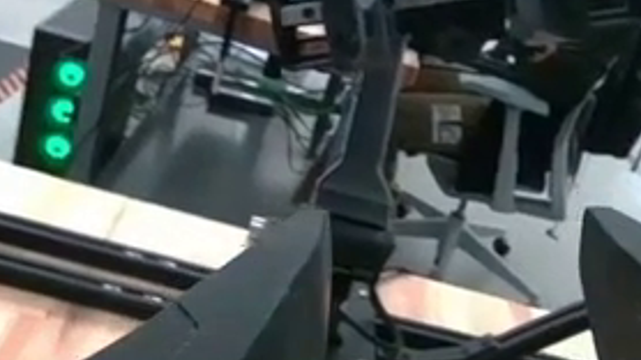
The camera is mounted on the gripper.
how far past pixel (310, 12) is pixel (190, 111), depth-wise
Options: 251 centimetres | 415 centimetres
251 centimetres
Find the distance between pixel (33, 61) and the camera.
Options: 113 centimetres | 217 centimetres
217 centimetres
Compare pixel (635, 204) with pixel (358, 165): which one is closer to the camera?
Options: pixel (635, 204) | pixel (358, 165)
pixel (358, 165)
Range to pixel (351, 275)?
Options: 39 centimetres | 121 centimetres | 68 centimetres
68 centimetres
